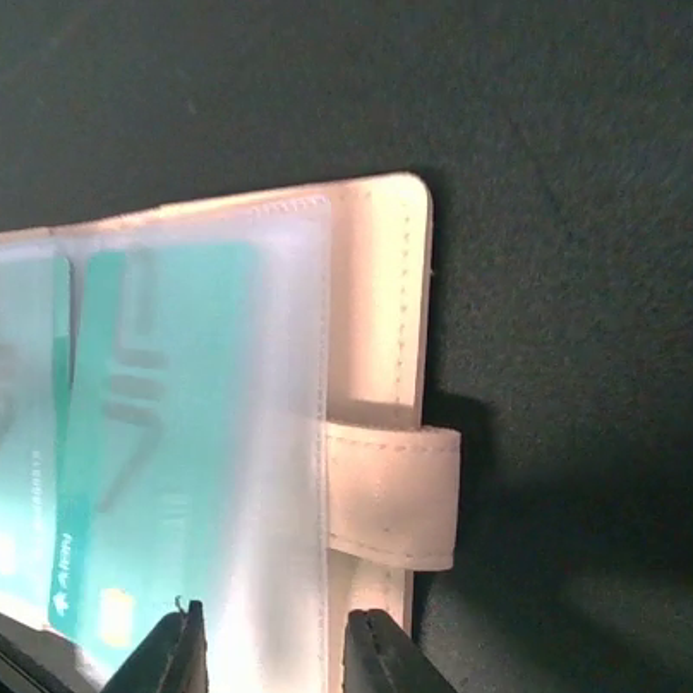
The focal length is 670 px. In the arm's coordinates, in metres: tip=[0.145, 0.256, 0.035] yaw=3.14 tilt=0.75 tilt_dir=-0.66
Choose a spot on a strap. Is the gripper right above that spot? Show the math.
Strap: pixel (393, 479)
Going straight down, the gripper lands at: (350, 607)
Error right in the picture ≈ 0.008 m
Error up in the picture ≈ 0.023 m
Picture right, in the arm's axes = (cos(yaw), sin(yaw)) = (cos(3.14), sin(3.14)) = (-1.000, 0.002)
Picture up, in the arm's axes = (-sin(yaw), cos(yaw)) = (-0.002, -1.000)
Move = error right · picture right + error up · picture up = 0.008 · (-1.000, 0.002) + 0.023 · (-0.002, -1.000) = (-0.008, -0.023) m
New position = tip + move = (0.145, 0.256) + (-0.008, -0.023) = (0.137, 0.233) m
Length of the move = √((-0.008)² + (-0.023)²) = 0.024 m
Lined up (within 0.02 m)? 0.024 ≥ 0.02, so no
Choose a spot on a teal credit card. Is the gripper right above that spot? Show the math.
Teal credit card: pixel (6, 297)
Going straight down, the gripper lands at: (350, 607)
Error right in the picture ≈ -0.102 m
Error up in the picture ≈ 0.063 m
Picture right, in the arm's axes = (cos(yaw), sin(yaw)) = (cos(3.14), sin(3.14)) = (-1.000, 0.002)
Picture up, in the arm's axes = (-sin(yaw), cos(yaw)) = (-0.002, -1.000)
Move = error right · picture right + error up · picture up = -0.102 · (-1.000, 0.002) + 0.063 · (-0.002, -1.000) = (0.102, -0.063) m
New position = tip + move = (0.145, 0.256) + (0.102, -0.063) = (0.247, 0.193) m
Length of the move = √(0.102² + (-0.063)²) = 0.120 m
Lined up (within 0.02 m)? 0.120 ≥ 0.02, so no
